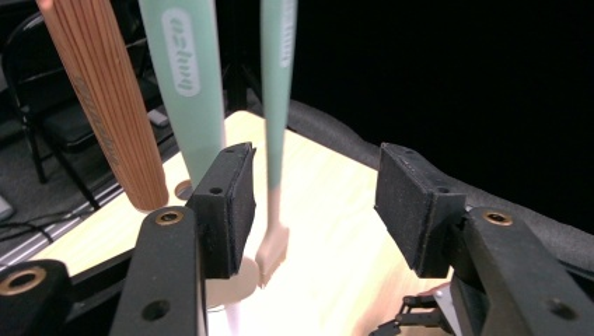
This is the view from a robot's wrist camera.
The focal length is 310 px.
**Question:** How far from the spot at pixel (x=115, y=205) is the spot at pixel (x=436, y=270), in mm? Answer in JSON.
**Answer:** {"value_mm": 538}

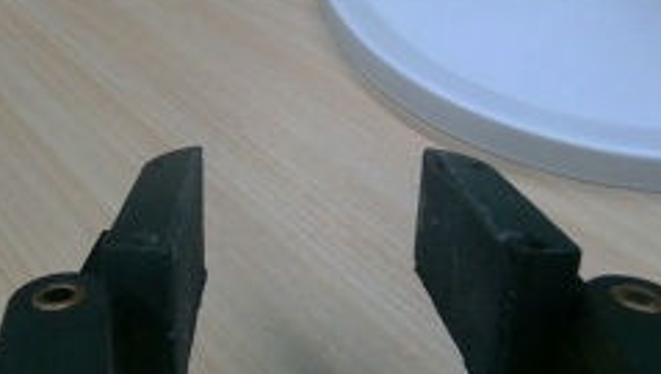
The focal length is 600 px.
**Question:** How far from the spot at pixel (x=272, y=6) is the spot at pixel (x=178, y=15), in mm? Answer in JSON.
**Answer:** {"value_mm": 36}

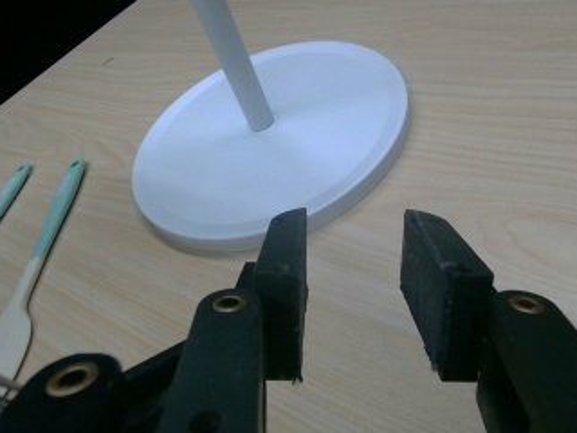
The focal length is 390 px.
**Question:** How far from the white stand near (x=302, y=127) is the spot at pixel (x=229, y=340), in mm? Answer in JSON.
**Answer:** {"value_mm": 226}

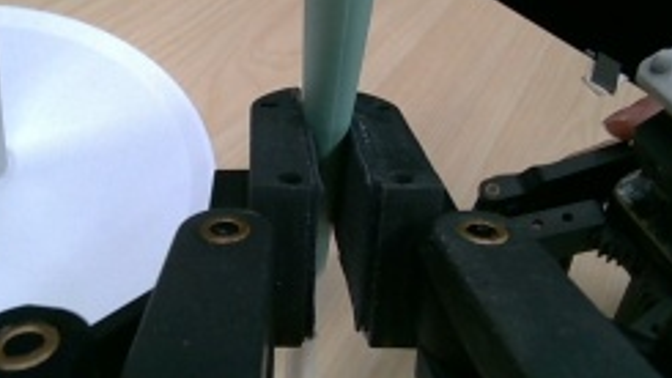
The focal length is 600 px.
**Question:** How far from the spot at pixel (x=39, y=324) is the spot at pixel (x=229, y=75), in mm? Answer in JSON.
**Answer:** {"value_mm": 300}

